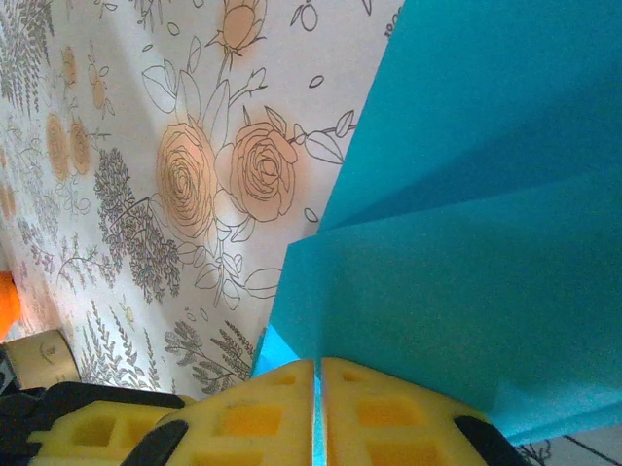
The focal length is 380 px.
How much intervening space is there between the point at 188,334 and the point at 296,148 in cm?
9.1

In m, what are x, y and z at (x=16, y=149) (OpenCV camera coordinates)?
(-0.235, -0.067, 0.301)

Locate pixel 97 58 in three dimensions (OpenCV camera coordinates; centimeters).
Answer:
(-9.2, -7.5, 16.3)

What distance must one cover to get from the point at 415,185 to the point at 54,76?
227 millimetres

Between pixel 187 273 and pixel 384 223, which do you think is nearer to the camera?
pixel 384 223

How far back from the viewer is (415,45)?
2.54 inches

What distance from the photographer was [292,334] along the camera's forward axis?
97 millimetres

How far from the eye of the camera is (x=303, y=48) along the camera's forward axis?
8.4 cm

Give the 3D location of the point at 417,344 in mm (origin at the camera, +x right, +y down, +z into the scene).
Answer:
(20, 21, 71)

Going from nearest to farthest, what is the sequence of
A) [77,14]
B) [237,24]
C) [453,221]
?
[453,221]
[237,24]
[77,14]

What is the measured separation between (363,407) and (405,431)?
0.46 inches

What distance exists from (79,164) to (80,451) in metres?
0.154

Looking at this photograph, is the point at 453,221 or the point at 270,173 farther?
the point at 270,173

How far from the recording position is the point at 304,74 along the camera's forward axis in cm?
8.5

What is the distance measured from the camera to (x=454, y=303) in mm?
64

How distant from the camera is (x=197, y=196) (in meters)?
0.125

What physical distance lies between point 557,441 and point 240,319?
85mm

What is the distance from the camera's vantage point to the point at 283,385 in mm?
76

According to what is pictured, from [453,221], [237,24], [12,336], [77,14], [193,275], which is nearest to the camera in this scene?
[453,221]

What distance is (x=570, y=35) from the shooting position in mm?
50

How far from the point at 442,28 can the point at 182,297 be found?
12.2 cm

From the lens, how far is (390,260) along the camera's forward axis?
7.3 cm
